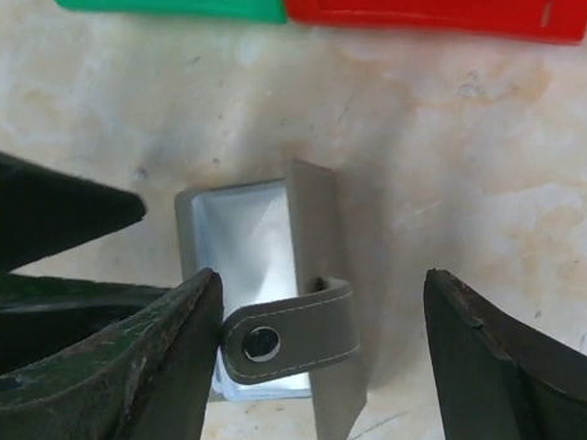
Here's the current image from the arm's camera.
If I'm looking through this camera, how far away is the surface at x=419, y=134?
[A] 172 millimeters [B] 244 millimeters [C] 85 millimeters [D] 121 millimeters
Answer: B
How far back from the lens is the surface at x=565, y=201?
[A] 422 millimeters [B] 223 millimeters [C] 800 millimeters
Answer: B
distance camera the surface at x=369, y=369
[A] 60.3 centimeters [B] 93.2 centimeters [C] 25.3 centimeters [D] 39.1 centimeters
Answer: C
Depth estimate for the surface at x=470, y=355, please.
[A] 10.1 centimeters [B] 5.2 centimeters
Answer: A
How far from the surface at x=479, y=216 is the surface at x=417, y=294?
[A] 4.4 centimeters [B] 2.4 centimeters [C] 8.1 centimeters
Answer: A
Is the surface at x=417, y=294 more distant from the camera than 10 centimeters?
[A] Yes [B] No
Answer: A
